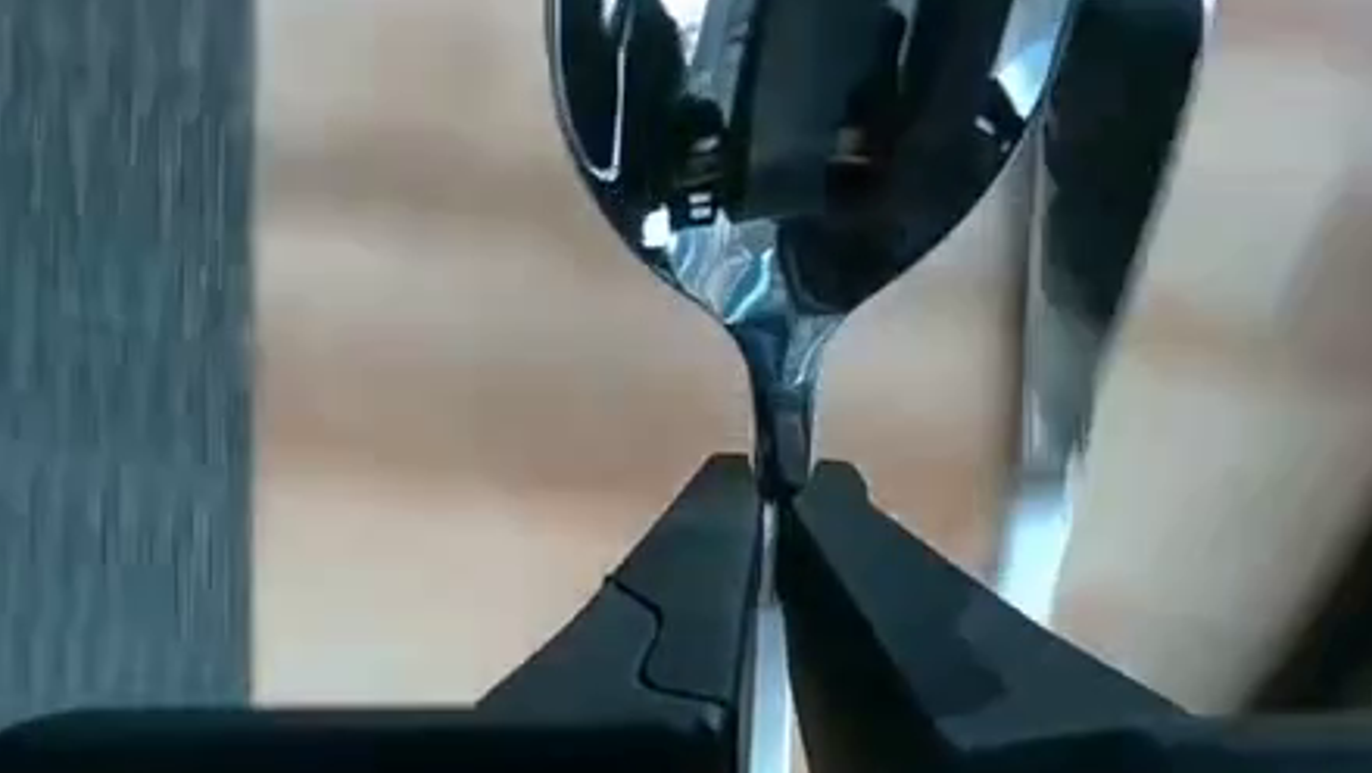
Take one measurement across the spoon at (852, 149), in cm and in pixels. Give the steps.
Real size ≈ 4.5 cm
Edges: (564, 135), (1009, 157)
Size in pixels = √((1009 - 564)² + (157 - 135)²) = 446 px
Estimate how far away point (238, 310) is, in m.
0.132
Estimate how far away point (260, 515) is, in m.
0.149
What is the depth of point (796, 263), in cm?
10.2
